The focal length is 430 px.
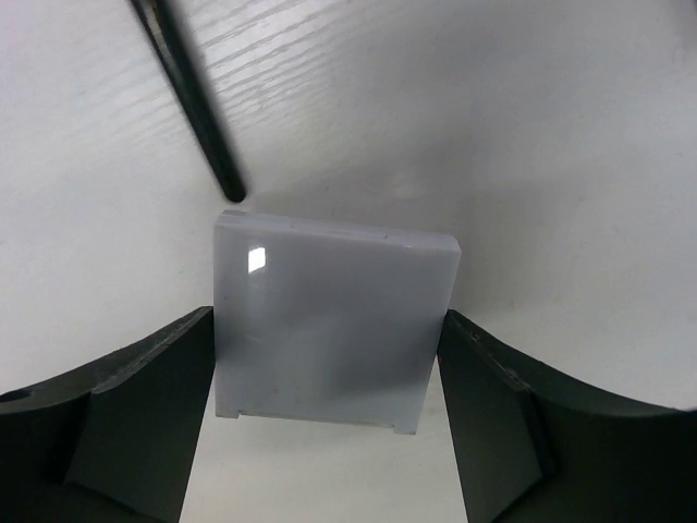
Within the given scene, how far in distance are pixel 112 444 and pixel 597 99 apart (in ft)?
0.521

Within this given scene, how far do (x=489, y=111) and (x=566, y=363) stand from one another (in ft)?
0.356

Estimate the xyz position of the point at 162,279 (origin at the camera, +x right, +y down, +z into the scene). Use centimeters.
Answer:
(-7.0, 0.4, 16.3)

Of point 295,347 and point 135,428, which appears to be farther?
point 295,347

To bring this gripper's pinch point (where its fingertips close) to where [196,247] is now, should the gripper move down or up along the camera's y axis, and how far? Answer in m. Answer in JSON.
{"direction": "up", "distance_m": 0.024}

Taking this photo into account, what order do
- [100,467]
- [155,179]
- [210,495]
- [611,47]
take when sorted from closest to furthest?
1. [100,467]
2. [611,47]
3. [155,179]
4. [210,495]

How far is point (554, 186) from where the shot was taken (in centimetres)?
14.4

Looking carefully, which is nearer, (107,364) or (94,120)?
(107,364)

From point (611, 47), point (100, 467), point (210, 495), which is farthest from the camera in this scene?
point (210, 495)

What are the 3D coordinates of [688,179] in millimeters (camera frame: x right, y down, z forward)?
(116, -30, 142)

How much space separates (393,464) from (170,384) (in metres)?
0.135

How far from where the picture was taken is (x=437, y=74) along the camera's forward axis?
5.11 inches

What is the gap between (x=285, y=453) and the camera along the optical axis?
0.202 m

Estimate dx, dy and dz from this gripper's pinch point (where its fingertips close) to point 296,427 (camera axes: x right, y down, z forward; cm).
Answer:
(-1.6, 5.6, 4.5)

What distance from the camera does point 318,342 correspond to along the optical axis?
13.6 cm

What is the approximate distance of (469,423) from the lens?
108mm

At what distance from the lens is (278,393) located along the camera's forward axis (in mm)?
143

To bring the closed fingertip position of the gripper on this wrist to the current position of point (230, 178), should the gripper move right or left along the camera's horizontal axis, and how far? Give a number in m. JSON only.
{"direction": "left", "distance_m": 0.032}

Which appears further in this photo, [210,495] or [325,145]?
[210,495]

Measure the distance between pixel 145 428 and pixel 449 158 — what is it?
116mm

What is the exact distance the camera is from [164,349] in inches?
4.05

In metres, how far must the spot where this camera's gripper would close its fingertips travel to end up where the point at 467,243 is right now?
0.056

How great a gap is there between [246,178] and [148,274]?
0.183 ft

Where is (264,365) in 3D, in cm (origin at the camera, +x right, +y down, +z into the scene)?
(-2.6, 3.2, 13.9)

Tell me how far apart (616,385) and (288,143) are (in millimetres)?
167

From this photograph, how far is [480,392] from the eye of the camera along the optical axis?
0.100m

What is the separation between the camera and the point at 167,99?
13.5cm
